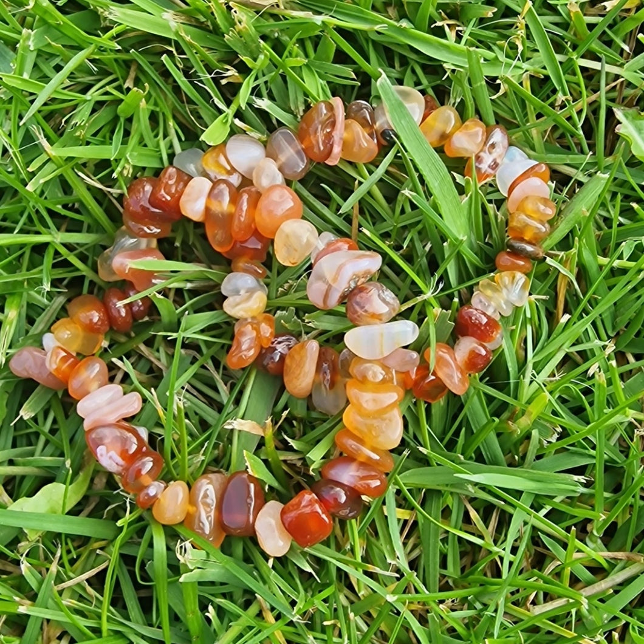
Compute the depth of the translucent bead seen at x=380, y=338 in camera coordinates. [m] 0.196 metres
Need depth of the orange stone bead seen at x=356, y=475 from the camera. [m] 0.196 metres
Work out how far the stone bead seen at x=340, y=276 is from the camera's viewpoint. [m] 0.197 metres
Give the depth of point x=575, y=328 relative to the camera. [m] 0.204 metres
